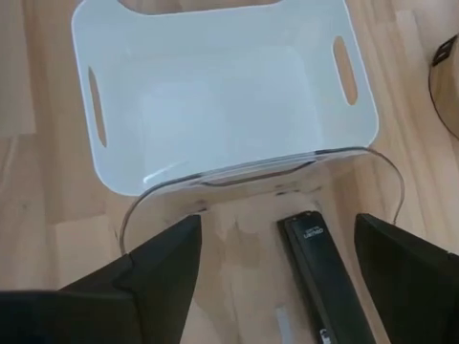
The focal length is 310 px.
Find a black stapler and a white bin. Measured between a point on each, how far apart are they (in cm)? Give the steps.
Black stapler: at (316, 277), depth ≈ 23.7 cm
White bin: at (221, 91), depth ≈ 28.6 cm
Gap in the image plane ≈ 17.4 cm
Depth gap = 28.6 - 23.7 = 4.9 cm
Distance = √(gap in the image plane² + depth gap²) = √(17.4² + 4.9²) = 18.1 cm
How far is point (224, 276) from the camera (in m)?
0.266
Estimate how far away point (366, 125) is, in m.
0.230
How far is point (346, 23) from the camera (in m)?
0.239
